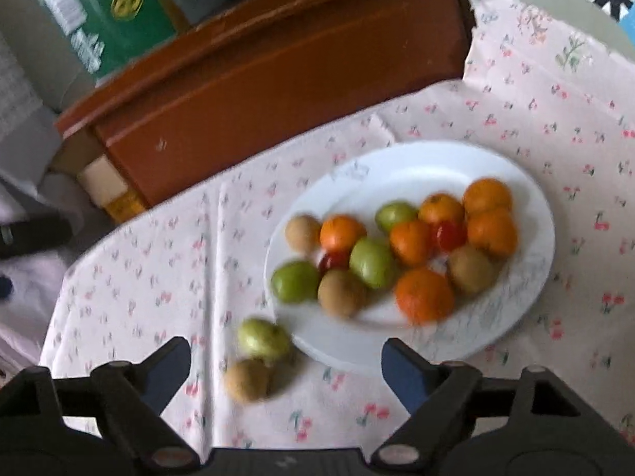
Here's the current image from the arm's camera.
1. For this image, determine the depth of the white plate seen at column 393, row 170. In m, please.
Roughly 0.306 meters
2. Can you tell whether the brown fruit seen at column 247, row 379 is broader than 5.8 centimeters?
No
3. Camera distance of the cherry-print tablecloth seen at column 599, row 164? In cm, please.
Roughly 21.6 centimeters
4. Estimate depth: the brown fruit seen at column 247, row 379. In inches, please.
Roughly 8.5 inches
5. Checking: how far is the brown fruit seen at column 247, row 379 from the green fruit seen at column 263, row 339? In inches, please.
Roughly 1.1 inches
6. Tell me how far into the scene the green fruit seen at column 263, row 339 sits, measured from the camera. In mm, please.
Roughly 229 millimeters
